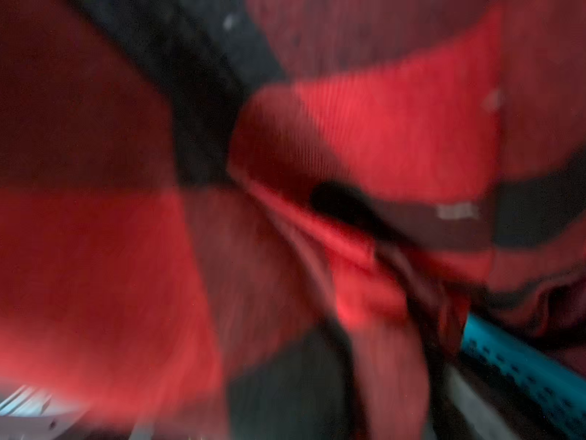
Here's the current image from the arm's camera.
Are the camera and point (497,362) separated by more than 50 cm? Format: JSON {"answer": false}
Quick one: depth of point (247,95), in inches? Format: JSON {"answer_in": 2.0}
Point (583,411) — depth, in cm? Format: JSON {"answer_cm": 17.4}
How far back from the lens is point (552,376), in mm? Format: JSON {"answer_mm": 184}
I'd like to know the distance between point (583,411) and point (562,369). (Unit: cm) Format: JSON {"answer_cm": 2.5}
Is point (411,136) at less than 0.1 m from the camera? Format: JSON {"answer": true}
